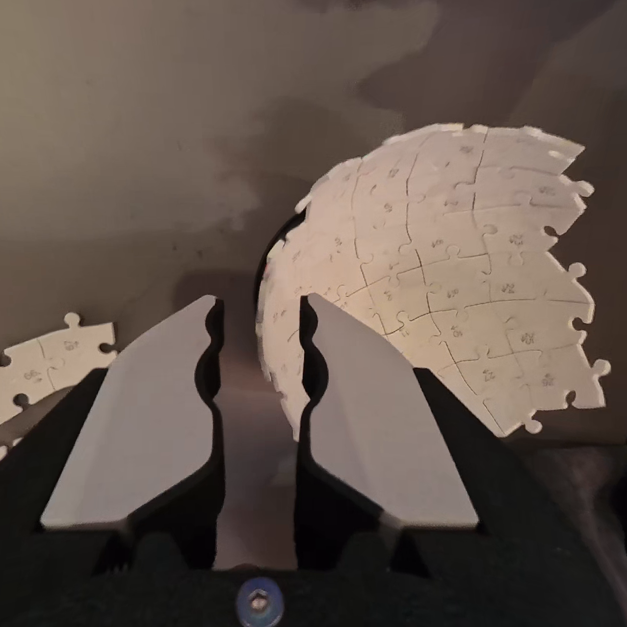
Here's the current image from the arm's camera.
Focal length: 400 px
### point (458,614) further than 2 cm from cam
yes

